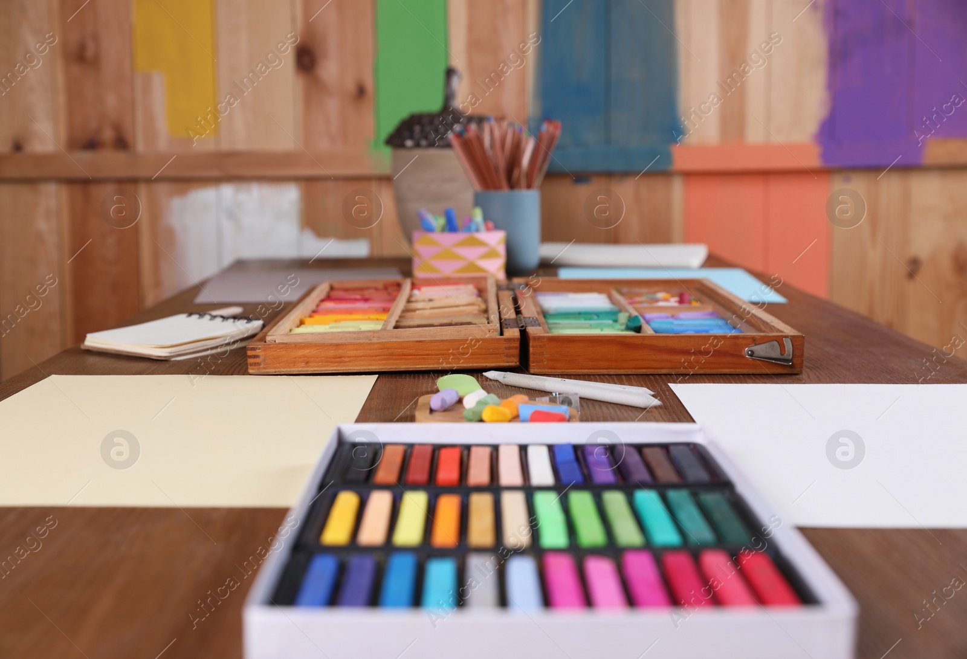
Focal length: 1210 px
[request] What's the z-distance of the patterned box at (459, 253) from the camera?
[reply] The patterned box at (459, 253) is at a depth of 1.09 meters.
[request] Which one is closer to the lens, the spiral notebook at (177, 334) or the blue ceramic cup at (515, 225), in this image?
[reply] In the comparison between the spiral notebook at (177, 334) and the blue ceramic cup at (515, 225), the closer to the camera is the spiral notebook.
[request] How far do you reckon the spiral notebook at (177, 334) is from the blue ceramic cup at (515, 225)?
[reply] The 3D distance between the spiral notebook at (177, 334) and the blue ceramic cup at (515, 225) comes to 0.39 meters.
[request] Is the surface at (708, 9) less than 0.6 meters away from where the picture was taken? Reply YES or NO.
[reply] NO.
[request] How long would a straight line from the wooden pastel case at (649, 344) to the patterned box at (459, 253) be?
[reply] A straight line from the wooden pastel case at (649, 344) to the patterned box at (459, 253) would be 0.31 meters long.
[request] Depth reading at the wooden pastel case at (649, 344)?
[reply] The distance from the camera to the wooden pastel case at (649, 344) is 0.82 meters.
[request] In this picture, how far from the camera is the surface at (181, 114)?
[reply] The camera sees the surface at (181, 114) at a depth of 1.54 meters.
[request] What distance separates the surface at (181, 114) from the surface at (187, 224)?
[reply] The actual distance between the surface at (181, 114) and the surface at (187, 224) is close to 0.15 meters.
